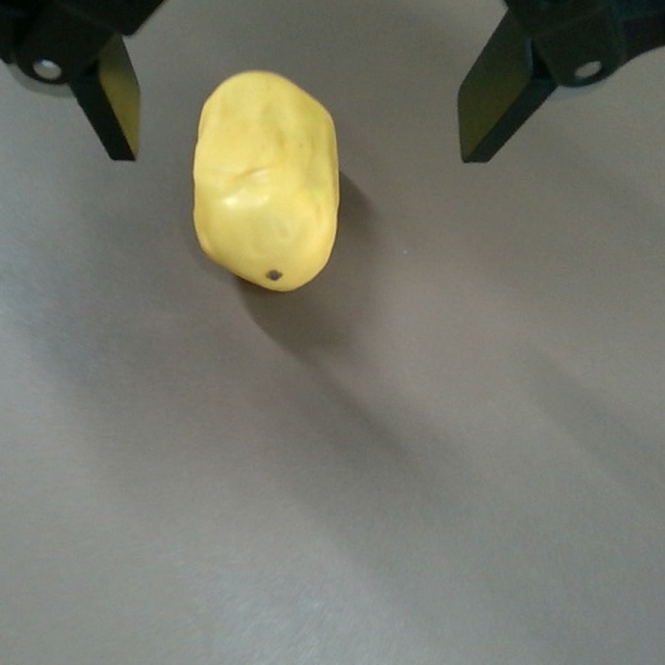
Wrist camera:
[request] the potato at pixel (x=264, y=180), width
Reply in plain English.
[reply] The breadth of the potato at pixel (x=264, y=180) is about 47 millimeters.
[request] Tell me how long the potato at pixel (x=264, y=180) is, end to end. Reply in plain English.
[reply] Based on the photo, the length of the potato at pixel (x=264, y=180) is estimated at 76 millimeters.
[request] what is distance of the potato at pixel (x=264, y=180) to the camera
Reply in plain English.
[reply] The potato at pixel (x=264, y=180) has a depth from the camera of 160 millimeters.
